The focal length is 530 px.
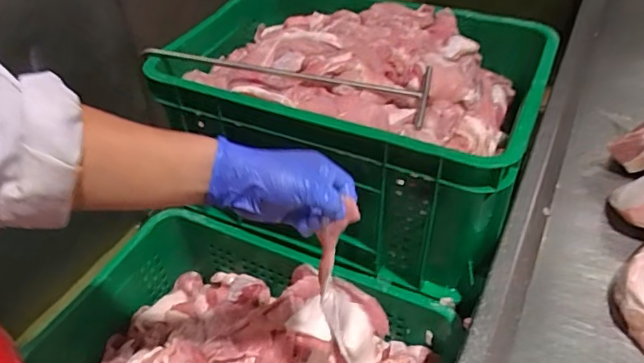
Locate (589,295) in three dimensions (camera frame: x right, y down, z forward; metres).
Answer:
(0.329, 0.140, 0.653)

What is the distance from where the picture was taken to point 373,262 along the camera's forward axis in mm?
773

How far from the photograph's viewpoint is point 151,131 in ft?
1.584

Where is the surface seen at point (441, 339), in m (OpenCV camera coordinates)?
(0.171, 0.226, 0.759)

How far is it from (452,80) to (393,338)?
1.270 ft

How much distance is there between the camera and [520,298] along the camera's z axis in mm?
648

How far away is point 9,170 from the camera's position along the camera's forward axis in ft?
1.348

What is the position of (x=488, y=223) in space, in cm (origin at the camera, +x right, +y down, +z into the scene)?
(21.1, 5.4, 67.4)

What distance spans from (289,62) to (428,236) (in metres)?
0.320

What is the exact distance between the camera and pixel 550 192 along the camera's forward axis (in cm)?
76.8

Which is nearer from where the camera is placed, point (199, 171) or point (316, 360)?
point (199, 171)

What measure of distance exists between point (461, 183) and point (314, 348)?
0.304 meters

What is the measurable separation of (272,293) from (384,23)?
1.514ft

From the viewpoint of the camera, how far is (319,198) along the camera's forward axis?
487mm

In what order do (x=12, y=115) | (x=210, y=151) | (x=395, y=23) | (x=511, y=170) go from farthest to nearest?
(x=395, y=23) → (x=511, y=170) → (x=210, y=151) → (x=12, y=115)

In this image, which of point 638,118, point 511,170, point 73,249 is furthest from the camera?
point 73,249

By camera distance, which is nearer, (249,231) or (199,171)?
(199,171)

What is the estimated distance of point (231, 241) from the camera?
862 mm

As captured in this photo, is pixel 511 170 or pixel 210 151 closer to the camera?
pixel 210 151

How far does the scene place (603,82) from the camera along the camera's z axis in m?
1.090

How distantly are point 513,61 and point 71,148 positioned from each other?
668 millimetres

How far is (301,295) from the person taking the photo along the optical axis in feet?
2.610

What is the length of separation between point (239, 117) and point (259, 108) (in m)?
0.040
